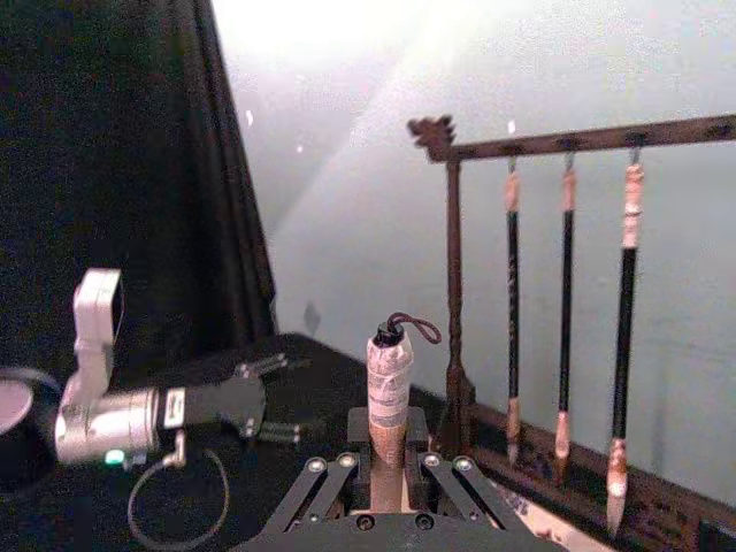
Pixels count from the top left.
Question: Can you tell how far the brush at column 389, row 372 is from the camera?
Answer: Looks like 5.0 inches.

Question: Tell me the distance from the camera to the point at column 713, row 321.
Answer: I'd estimate 14.4 inches.

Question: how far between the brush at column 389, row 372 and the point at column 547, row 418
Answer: Close to 18.2 inches.

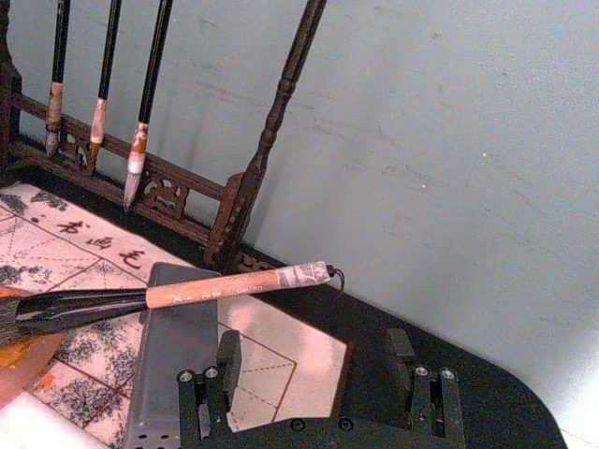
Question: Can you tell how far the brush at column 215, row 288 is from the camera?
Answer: Looks like 8.9 inches.

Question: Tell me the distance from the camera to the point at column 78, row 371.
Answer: I'd estimate 9.6 inches.

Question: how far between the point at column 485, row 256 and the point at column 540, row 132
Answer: Close to 5.3 inches.

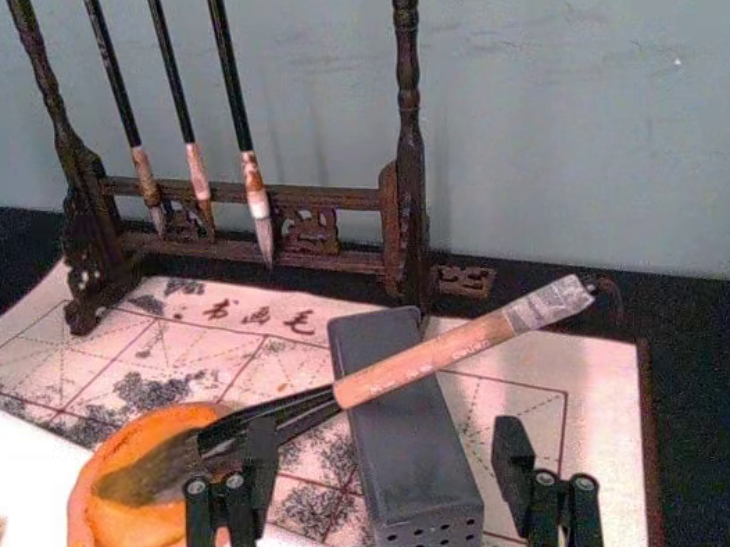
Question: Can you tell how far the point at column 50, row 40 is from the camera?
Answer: Looks like 19.8 inches.

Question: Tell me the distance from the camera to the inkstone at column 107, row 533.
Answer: I'd estimate 10.3 inches.

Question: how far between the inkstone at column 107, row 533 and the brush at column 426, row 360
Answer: Close to 6.9 inches.

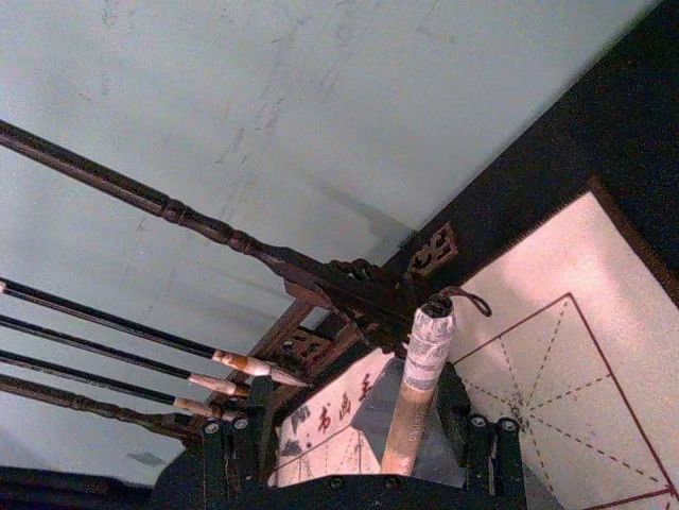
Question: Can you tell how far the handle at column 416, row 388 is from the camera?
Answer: Looks like 6.4 inches.

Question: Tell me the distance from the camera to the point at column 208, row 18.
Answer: I'd estimate 10.5 inches.

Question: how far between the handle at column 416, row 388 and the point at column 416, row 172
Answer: Close to 9.1 inches.

